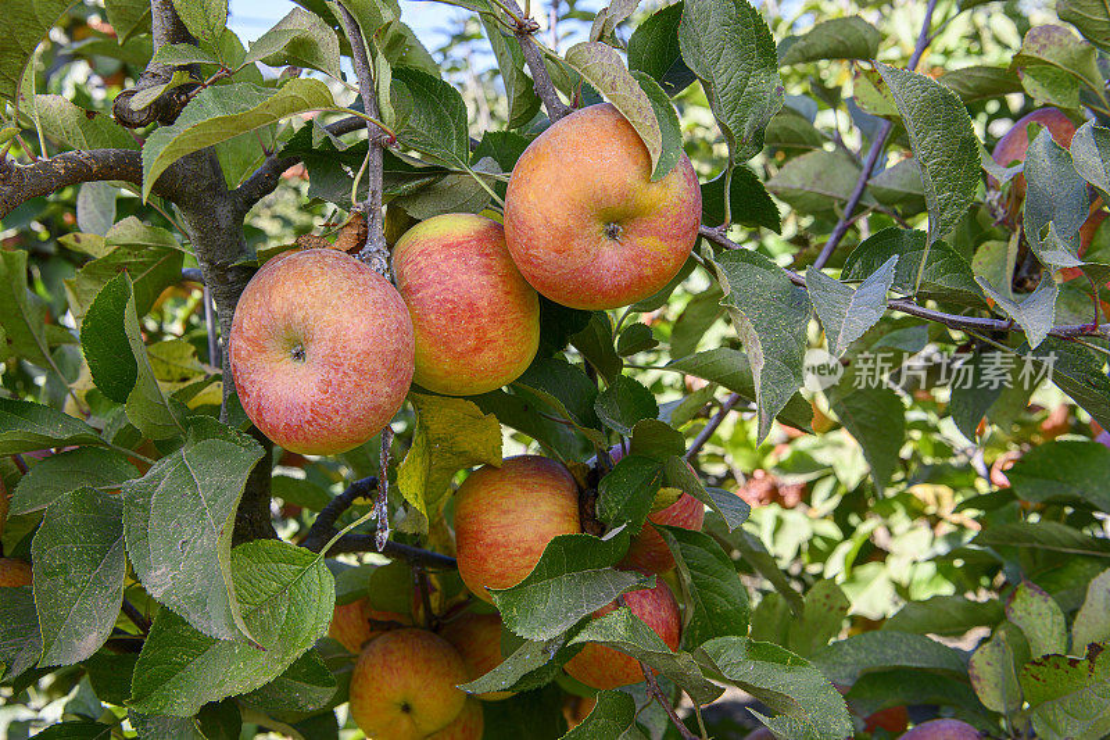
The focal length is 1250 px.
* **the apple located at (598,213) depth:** 487 millimeters
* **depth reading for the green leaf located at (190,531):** 459 millimeters
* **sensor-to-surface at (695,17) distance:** 526 millimeters
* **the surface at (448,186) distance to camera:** 562 millimeters
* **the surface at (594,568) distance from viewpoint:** 532 millimeters
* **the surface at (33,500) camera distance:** 550 millimeters
